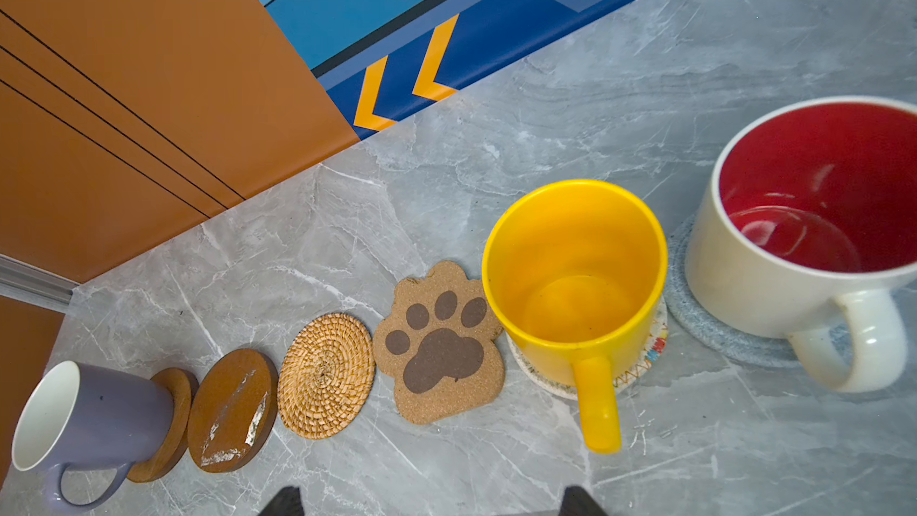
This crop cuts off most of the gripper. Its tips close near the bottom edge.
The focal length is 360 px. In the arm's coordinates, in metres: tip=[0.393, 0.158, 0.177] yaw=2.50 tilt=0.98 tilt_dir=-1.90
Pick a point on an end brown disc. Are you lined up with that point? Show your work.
End brown disc: at (177, 428)
Spot straight below the gripper: (542, 491)
Offset right in the picture ≈ -0.356 m
Offset up in the picture ≈ 0.054 m
Picture right, in the arm's axes = (cos(yaw), sin(yaw)) = (cos(2.50), sin(2.50)) = (-0.801, 0.598)
Picture up, in the arm's axes = (-sin(yaw), cos(yaw)) = (-0.598, -0.801)
Move = offset right × picture right + offset up × picture up = -0.356 × (-0.801, 0.598) + 0.054 × (-0.598, -0.801) = (0.253, -0.256) m
New position = tip + move = (0.393, 0.158) + (0.253, -0.256) = (0.646, -0.098) m
Length of the move = √(0.253² + (-0.256)²) = 0.360 m
Lined up (within 0.02 m)? 0.360 ≥ 0.02, so no
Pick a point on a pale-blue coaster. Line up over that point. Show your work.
Pale-blue coaster: at (716, 326)
Spot straight below the gripper: (542, 491)
Offset right in the picture ≈ 0.114 m
Offset up in the picture ≈ 0.084 m
Picture right, in the arm's axes = (cos(yaw), sin(yaw)) = (cos(2.50), sin(2.50)) = (-0.801, 0.598)
Picture up, in the arm's axes = (-sin(yaw), cos(yaw)) = (-0.598, -0.801)
Move = offset right × picture right + offset up × picture up = 0.114 × (-0.801, 0.598) + 0.084 × (-0.598, -0.801) = (-0.142, 0.001) m
New position = tip + move = (0.393, 0.158) + (-0.142, 0.001) = (0.251, 0.159) m
Length of the move = √((-0.142)² + 0.001²) = 0.142 m
Lined up before the move (within 0.02 m)? 0.142 ≥ 0.02, so no
